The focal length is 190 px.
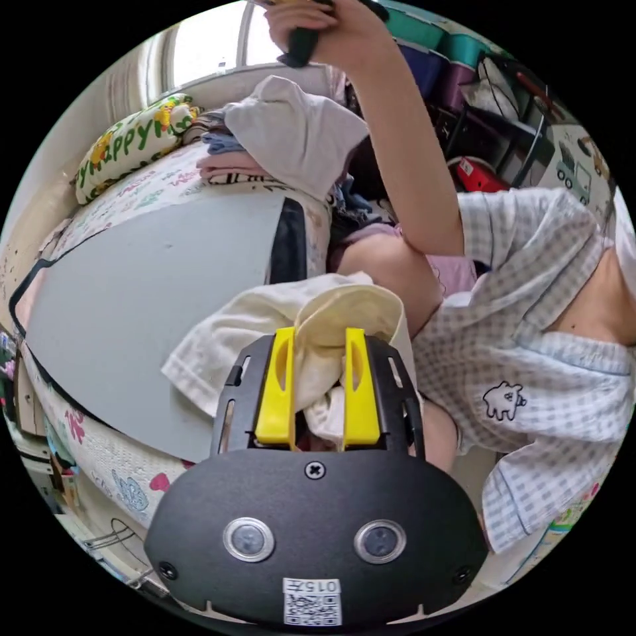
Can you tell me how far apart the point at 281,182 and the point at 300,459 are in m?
0.460

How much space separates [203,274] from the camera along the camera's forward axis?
0.203 metres

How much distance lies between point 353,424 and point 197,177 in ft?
2.103

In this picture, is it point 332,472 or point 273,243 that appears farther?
point 273,243

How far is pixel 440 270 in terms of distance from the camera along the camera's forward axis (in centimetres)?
48.7

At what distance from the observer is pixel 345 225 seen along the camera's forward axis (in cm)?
61.8

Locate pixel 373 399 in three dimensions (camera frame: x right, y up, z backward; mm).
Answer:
(23, -32, -75)

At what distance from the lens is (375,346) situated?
10.2 centimetres

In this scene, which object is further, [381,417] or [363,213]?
[363,213]

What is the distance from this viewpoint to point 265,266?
217mm

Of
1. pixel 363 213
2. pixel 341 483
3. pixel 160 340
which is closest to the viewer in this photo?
pixel 341 483

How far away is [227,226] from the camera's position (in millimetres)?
242

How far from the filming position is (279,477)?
43 mm

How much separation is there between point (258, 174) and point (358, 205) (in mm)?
439

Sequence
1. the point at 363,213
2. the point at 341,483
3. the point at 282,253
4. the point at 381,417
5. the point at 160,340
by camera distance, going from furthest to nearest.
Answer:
the point at 363,213 > the point at 282,253 > the point at 160,340 > the point at 381,417 > the point at 341,483

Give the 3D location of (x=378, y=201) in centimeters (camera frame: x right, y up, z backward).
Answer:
(29.4, 61.2, -78.8)

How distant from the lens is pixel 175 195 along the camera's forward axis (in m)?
0.307

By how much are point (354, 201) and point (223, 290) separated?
676 mm

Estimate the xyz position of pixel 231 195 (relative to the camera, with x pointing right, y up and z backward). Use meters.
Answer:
(-0.176, 0.257, -0.294)

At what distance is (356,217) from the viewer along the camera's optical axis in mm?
616

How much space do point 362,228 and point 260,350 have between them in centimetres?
65.2

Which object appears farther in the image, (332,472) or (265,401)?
(265,401)
